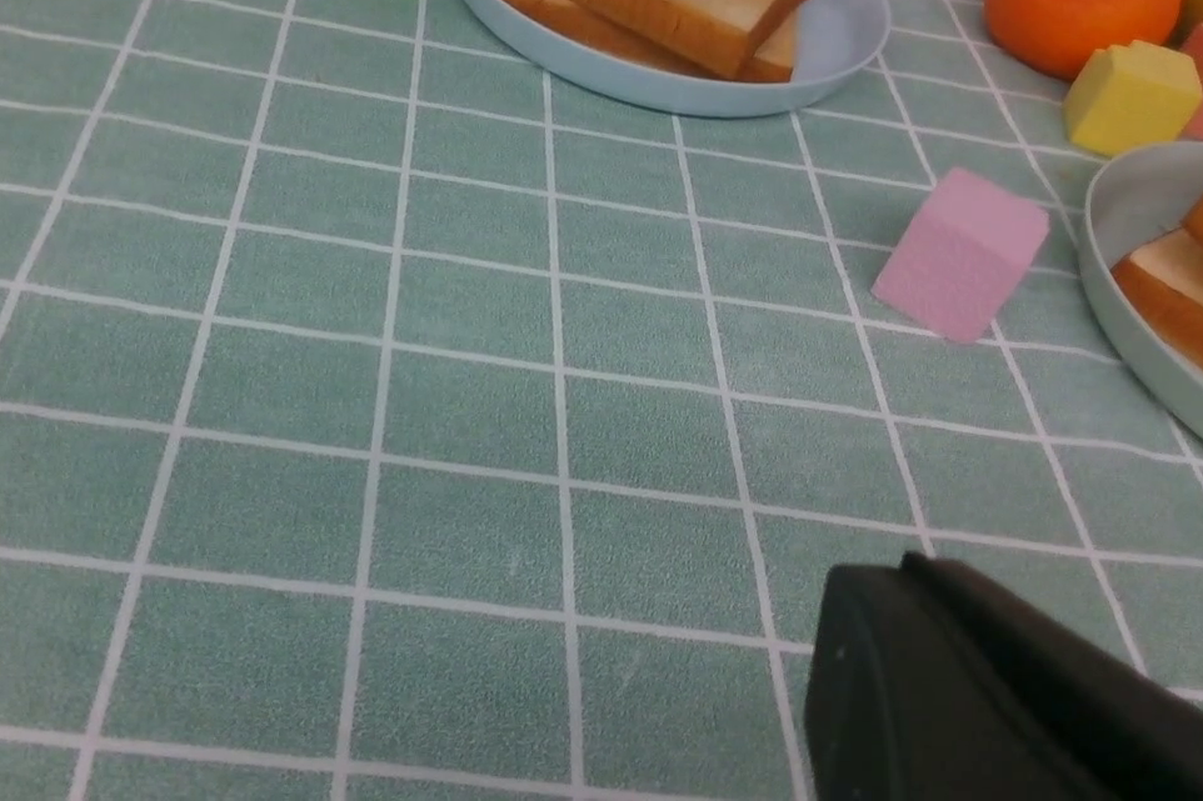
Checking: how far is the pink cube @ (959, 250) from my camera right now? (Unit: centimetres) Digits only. 33.9
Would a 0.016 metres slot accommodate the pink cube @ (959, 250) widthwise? No.
